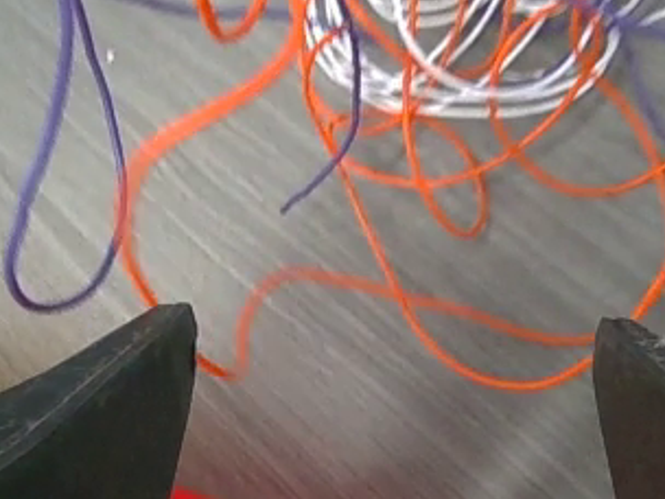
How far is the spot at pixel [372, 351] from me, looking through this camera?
About 267 mm.
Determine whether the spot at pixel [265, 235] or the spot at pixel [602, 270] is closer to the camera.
the spot at pixel [602, 270]
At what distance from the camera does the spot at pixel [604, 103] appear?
Around 255 mm.
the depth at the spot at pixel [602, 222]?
Roughly 249 mm from the viewpoint.
